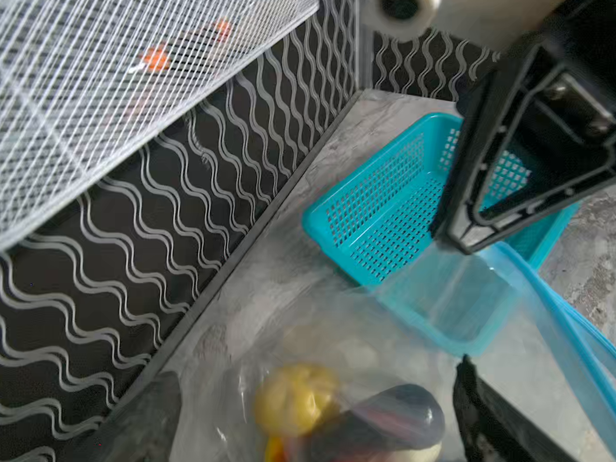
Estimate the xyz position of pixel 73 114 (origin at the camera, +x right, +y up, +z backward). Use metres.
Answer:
(-0.130, 0.061, -0.166)

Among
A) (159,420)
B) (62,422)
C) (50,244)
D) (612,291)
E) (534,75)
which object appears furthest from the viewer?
(612,291)

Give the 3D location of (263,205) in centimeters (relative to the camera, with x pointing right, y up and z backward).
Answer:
(-8.9, 4.9, -60.5)

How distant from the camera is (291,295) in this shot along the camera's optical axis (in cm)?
46.1

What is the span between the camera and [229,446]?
354 millimetres

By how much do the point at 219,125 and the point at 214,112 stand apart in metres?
0.020

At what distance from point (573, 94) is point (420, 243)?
39.3cm

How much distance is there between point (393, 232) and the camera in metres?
0.505

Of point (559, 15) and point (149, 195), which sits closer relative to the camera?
point (559, 15)

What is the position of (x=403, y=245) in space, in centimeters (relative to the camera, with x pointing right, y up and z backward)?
(16.0, -2.1, -48.6)

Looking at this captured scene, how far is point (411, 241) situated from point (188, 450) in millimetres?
406

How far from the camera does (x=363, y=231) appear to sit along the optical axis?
50.8 cm

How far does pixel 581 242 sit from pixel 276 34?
53.1 cm

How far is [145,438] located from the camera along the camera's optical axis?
8.2cm

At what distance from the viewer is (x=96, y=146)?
0.593ft

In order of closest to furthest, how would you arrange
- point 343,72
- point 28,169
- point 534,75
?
1. point 534,75
2. point 28,169
3. point 343,72

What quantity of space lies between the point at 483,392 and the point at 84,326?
421 mm

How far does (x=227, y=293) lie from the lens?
477 millimetres

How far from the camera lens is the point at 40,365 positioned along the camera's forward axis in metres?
0.328

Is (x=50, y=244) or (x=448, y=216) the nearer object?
(x=448, y=216)

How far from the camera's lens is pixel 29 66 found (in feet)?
0.476

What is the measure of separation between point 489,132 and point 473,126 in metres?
0.021

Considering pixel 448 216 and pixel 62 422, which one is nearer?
pixel 448 216
